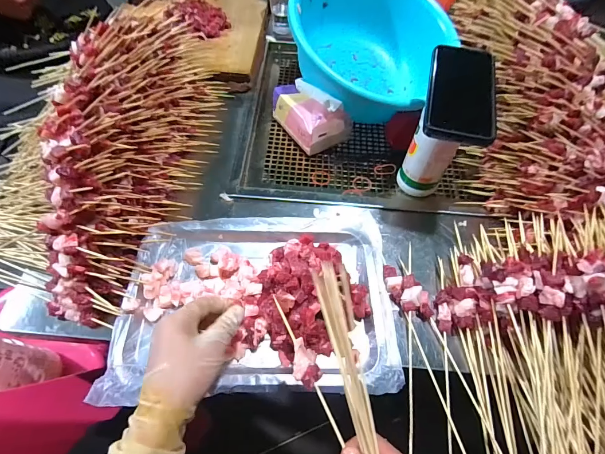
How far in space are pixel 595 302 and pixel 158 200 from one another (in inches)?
20.16

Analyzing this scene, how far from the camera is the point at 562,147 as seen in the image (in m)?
0.431

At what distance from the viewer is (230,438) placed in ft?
2.534

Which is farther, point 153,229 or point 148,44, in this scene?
point 148,44

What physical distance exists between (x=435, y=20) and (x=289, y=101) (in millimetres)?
292

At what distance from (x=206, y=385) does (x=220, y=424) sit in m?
0.645

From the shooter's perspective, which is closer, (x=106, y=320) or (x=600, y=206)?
(x=106, y=320)

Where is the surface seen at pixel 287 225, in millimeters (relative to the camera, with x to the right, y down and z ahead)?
(-21, 0, 453)

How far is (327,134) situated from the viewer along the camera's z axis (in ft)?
1.840

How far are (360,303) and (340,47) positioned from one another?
520 mm

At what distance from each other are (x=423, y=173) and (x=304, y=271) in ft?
0.791

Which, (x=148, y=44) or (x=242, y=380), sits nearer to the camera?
(x=242, y=380)

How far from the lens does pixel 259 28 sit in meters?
0.705

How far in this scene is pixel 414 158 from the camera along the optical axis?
494 millimetres

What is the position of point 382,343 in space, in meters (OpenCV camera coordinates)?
(0.092, 0.135, 0.374)

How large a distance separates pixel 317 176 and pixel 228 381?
13.56 inches

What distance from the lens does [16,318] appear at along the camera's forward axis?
384mm

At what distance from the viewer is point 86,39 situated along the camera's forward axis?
1.520 ft

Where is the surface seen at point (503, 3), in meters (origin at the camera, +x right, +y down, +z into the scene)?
(0.315, -0.348, 0.556)

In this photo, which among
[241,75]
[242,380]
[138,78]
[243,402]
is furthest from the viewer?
[243,402]

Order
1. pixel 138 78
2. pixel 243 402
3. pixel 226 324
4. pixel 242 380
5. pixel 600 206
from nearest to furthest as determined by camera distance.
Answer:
pixel 226 324
pixel 242 380
pixel 600 206
pixel 138 78
pixel 243 402

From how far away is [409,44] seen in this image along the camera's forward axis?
641mm

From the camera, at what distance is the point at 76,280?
0.365 meters
